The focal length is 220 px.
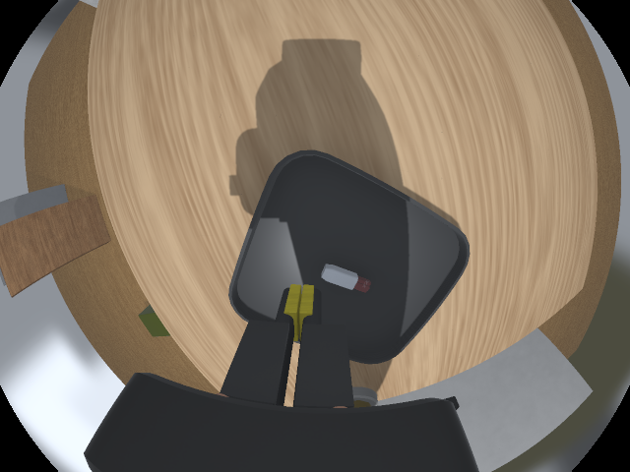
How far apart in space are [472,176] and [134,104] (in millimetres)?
396

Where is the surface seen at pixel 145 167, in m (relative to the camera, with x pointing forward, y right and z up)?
(0.190, -0.198, 0.080)

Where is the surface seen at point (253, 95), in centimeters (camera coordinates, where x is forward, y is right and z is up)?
(16.6, -5.7, 13.0)

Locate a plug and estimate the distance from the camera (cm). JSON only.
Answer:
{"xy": [345, 278], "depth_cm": 19.8}

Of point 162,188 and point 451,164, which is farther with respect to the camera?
point 162,188

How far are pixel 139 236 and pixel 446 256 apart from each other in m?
0.368

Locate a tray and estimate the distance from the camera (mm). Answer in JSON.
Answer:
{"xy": [351, 238], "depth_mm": 200}

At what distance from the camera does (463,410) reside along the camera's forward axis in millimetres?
331

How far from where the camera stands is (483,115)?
0.507 ft

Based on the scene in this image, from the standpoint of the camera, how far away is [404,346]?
22.1 cm

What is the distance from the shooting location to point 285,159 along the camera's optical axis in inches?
6.53

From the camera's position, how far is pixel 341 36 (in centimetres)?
14.3

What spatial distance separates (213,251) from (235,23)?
0.254 metres

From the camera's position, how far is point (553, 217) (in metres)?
0.178

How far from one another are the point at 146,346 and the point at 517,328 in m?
2.783

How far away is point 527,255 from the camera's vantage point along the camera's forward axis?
0.198 meters

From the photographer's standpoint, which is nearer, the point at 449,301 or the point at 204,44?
the point at 204,44

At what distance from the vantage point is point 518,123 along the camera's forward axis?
5.89 inches
